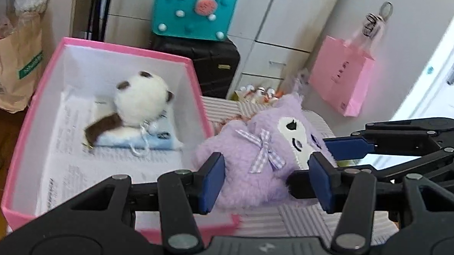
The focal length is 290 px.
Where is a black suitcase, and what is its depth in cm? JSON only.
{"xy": [215, 59], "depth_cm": 108.4}
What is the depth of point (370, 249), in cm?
5.7
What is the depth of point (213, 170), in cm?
12.7
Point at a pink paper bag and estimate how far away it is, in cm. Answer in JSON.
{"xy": [340, 73], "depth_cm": 122.0}
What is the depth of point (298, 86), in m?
1.50
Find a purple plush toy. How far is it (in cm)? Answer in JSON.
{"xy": [262, 150], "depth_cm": 16.3}
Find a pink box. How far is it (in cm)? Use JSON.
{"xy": [83, 69], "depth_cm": 37.2}
